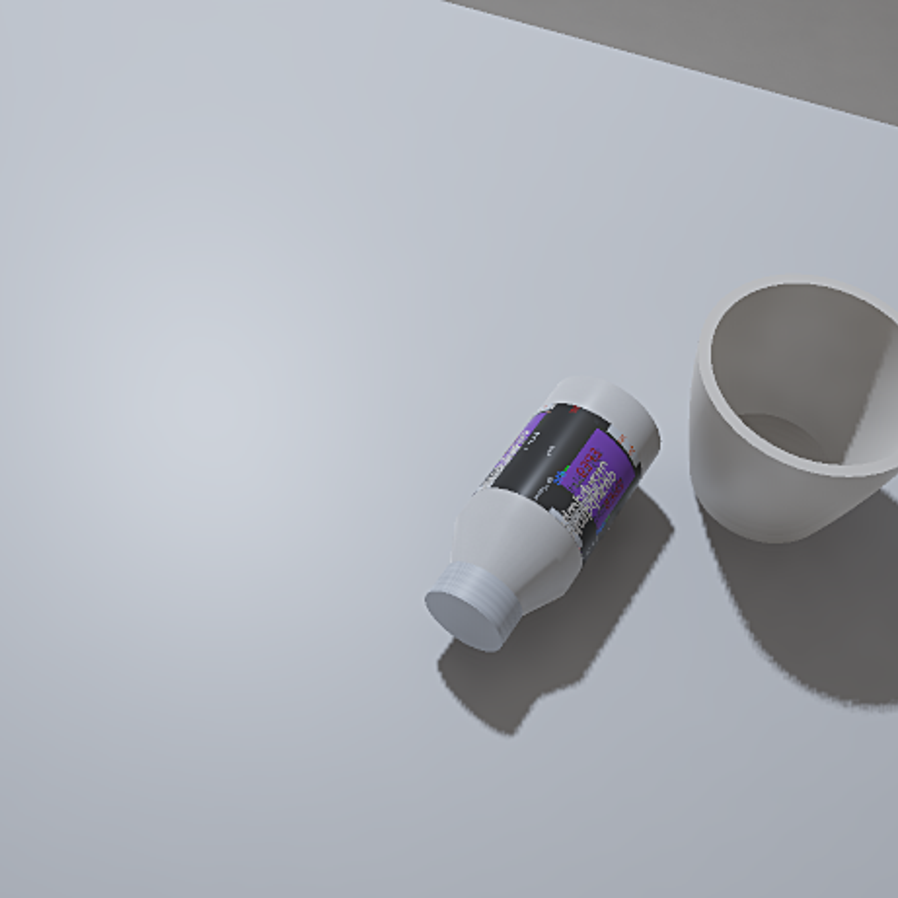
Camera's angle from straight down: 33°
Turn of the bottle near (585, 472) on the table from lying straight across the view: 57°
